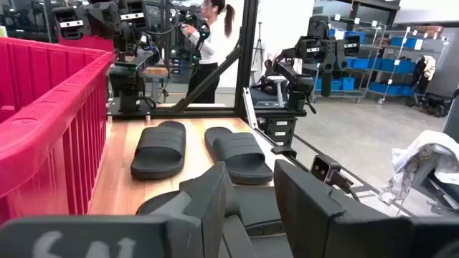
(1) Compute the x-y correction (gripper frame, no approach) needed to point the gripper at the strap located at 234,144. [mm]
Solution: 4 to the left, 134 down
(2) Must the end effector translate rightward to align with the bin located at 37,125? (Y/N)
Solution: N
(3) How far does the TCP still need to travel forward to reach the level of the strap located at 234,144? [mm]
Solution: 347
